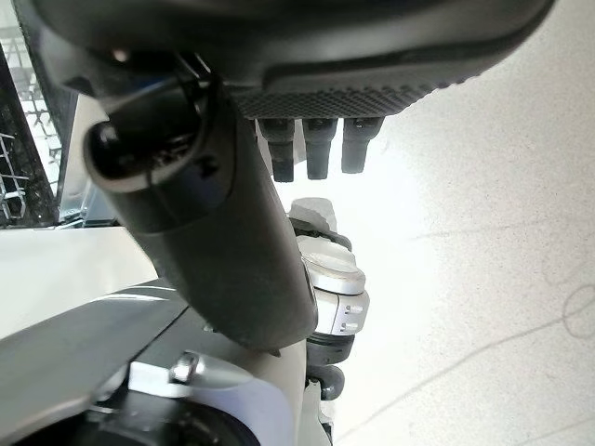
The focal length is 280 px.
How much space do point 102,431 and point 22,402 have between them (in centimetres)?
2.1

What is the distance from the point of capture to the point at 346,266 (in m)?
0.26

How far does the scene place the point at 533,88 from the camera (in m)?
0.57

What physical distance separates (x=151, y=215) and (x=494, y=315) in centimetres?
70.4

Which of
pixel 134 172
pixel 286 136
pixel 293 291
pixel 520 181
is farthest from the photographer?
pixel 520 181

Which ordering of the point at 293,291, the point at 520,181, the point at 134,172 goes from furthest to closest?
the point at 520,181, the point at 293,291, the point at 134,172

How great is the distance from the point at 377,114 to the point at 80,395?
0.364ft

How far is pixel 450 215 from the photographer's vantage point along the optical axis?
603 mm

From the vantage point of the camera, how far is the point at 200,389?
84 mm

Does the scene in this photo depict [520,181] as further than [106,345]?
Yes

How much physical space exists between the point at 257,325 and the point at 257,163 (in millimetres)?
47

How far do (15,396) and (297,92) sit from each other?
4.04 inches

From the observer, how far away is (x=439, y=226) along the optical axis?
1.990 feet

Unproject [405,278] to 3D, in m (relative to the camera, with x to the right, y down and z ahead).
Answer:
(0.235, 0.100, 0.608)

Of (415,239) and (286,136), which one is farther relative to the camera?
(415,239)

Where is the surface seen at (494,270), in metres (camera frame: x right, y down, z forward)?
(0.405, 0.080, 0.580)

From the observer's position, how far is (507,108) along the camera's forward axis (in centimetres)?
57.5

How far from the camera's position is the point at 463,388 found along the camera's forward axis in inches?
23.25

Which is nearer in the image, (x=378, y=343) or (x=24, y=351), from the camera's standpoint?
(x=24, y=351)

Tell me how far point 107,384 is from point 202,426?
0.03 m

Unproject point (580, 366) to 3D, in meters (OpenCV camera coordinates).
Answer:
(0.566, 0.268, 0.551)

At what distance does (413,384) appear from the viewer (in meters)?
0.61

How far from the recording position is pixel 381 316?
2.019 feet
